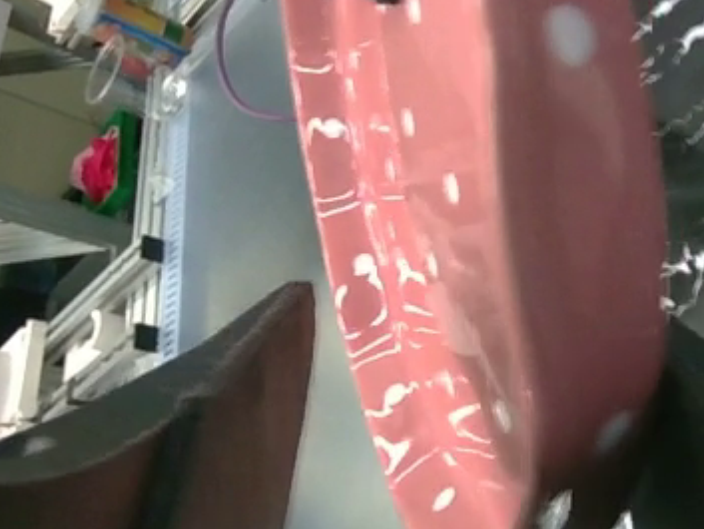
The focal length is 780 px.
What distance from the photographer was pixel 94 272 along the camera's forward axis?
2914 mm

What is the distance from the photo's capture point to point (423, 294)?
21.5cm

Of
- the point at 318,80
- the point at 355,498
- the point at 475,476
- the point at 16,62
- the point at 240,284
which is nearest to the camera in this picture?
the point at 475,476

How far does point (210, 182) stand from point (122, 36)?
0.262 meters

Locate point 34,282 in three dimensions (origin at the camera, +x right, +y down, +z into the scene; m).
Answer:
(-1.184, 0.059, 3.157)

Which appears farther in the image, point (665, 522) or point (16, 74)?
point (16, 74)

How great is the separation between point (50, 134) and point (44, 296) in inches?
24.54

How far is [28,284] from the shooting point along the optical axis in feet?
10.313

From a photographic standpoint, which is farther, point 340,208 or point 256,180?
point 256,180

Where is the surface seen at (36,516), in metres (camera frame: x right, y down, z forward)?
(-0.020, 0.016, 0.056)

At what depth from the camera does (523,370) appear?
85 millimetres

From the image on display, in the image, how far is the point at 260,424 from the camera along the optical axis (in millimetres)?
110

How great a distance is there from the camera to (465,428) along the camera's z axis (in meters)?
0.186

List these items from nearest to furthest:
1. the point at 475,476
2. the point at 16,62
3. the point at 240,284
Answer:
the point at 475,476 → the point at 240,284 → the point at 16,62

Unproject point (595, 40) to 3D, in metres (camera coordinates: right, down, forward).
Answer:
(0.029, -0.026, 0.087)

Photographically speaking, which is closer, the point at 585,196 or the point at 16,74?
the point at 585,196

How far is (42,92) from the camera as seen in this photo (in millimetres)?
3003

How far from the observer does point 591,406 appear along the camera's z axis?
87mm

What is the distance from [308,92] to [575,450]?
0.170 m

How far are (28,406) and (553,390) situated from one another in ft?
3.389

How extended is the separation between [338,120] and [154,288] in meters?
0.702

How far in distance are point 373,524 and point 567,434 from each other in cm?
46.6

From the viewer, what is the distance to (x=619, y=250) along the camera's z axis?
0.091 meters
